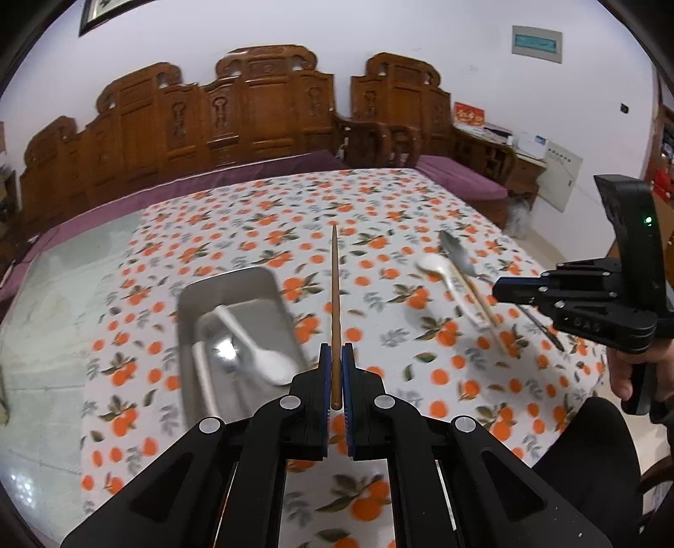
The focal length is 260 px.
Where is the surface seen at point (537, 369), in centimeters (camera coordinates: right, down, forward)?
(27.7, 11.3, 26.4)

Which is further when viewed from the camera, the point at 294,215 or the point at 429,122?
the point at 429,122

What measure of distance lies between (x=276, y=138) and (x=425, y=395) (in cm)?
130.6

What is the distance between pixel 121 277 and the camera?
35.7 cm

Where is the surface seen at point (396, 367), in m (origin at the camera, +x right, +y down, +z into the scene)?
(0.067, 0.090, 0.276)

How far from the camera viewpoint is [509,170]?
1.055 m

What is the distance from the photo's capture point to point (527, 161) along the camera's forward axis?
1.168 m

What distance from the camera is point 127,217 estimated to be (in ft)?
1.732

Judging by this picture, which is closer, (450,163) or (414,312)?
(414,312)

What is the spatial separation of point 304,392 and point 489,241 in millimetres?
545

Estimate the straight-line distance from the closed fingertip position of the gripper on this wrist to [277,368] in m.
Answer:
0.143

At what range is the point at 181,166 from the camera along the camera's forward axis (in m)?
1.029

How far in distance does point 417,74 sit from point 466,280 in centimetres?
152.0

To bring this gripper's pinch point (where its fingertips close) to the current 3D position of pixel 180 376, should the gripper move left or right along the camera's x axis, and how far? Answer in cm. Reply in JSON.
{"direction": "left", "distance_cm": 14.2}

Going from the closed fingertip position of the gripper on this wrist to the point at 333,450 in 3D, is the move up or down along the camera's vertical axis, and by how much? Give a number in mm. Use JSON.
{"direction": "down", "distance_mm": 117}

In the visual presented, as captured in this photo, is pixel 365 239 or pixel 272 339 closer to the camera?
pixel 272 339

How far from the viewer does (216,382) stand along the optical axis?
0.246 meters

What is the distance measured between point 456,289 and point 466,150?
1.406 meters

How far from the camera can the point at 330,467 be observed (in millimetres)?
194

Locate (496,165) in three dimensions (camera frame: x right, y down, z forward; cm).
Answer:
(89.6, -68.0, 114.0)

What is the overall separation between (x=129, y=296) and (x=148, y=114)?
118.5cm

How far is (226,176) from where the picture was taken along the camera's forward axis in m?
0.999

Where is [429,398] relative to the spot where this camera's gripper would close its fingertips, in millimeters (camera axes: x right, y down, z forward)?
(100, 84, 116)

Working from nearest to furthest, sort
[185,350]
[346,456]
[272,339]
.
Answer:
[346,456]
[185,350]
[272,339]

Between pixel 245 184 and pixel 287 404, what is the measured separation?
0.691 meters

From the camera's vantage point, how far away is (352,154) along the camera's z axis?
3.463 ft

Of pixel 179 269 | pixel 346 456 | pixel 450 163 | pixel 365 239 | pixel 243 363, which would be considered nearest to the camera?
pixel 346 456
